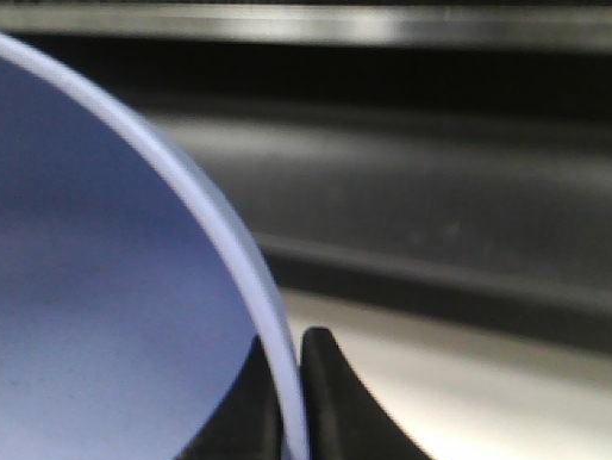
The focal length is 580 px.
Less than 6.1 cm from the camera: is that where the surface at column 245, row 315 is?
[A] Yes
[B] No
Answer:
[B]
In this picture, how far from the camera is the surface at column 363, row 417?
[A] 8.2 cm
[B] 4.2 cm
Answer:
[A]
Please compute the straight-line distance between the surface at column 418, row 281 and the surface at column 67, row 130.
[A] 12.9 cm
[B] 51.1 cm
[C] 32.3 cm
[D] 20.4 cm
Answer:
[D]
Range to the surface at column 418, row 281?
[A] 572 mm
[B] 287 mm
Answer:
[B]
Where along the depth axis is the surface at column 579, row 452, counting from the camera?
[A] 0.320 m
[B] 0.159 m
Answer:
[A]
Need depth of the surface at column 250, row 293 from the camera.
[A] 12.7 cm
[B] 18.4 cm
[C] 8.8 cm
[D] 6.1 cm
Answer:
[C]
